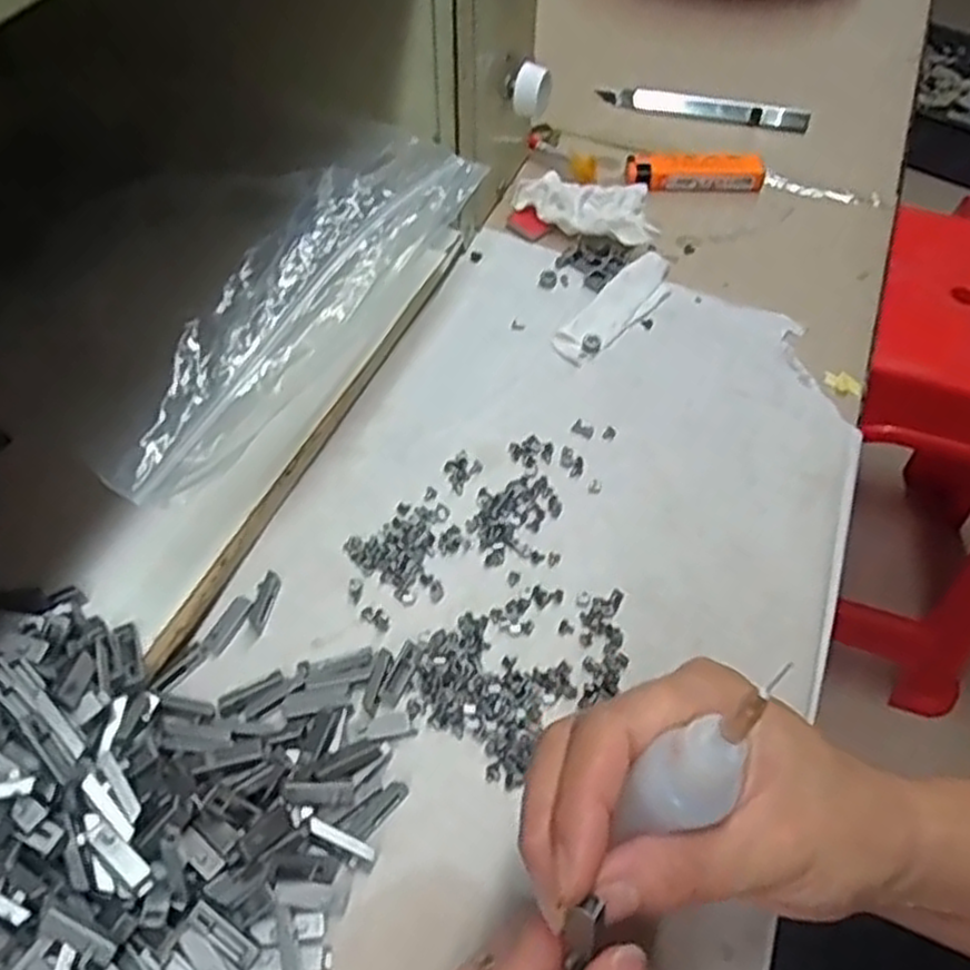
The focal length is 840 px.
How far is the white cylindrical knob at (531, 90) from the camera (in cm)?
44.6
